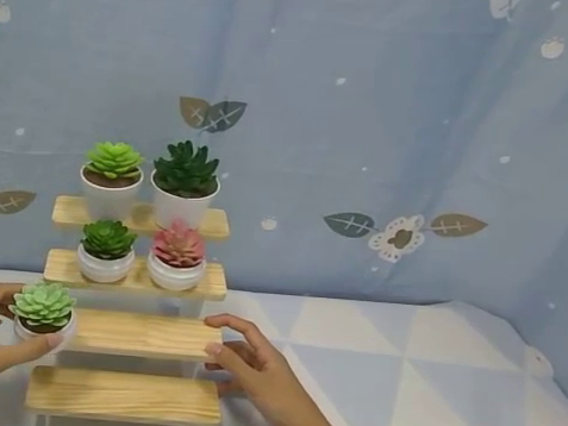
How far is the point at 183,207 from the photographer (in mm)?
608

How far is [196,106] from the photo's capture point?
0.647 meters

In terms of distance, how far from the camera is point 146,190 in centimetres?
61.9

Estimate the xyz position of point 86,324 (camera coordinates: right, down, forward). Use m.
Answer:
(-0.211, 0.138, 0.595)

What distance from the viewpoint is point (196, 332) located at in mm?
614

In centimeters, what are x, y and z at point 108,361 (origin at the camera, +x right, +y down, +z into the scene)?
(-20.8, 20.4, 66.6)

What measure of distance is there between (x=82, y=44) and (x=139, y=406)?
1.390ft

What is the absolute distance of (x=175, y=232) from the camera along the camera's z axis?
0.583 metres

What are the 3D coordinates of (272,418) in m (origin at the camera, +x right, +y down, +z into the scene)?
(-0.012, 0.219, 0.568)

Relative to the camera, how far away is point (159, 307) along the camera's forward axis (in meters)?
0.772

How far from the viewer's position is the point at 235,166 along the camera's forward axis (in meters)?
0.732

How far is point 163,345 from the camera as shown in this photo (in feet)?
1.915

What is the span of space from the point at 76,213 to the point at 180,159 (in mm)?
140

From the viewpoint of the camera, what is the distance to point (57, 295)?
499 mm

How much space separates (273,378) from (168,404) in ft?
0.361
